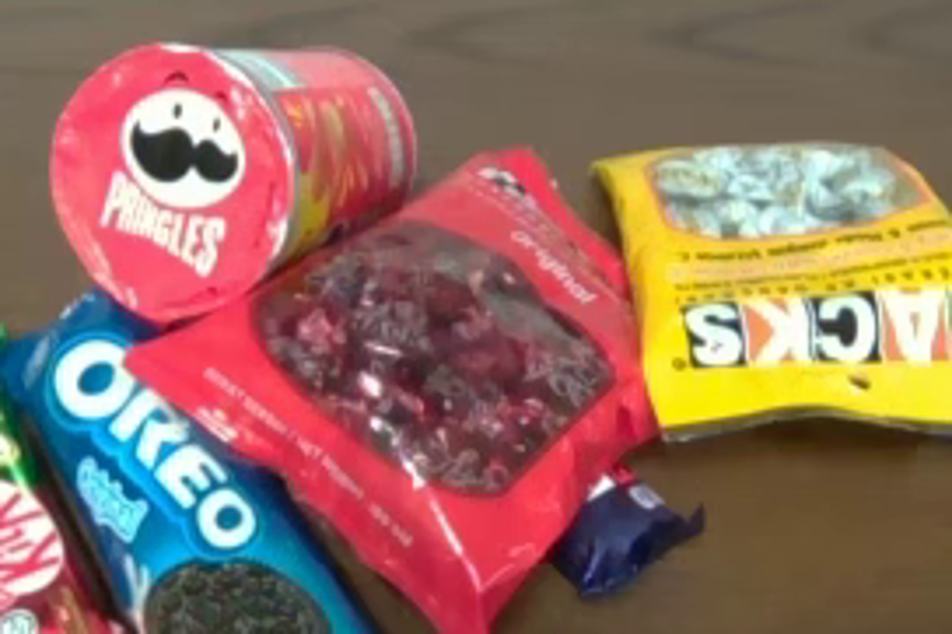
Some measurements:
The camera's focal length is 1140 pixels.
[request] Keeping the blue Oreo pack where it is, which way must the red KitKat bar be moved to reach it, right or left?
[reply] right
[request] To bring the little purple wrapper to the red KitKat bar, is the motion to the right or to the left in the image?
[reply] left
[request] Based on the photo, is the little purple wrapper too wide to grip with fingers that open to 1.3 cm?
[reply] yes
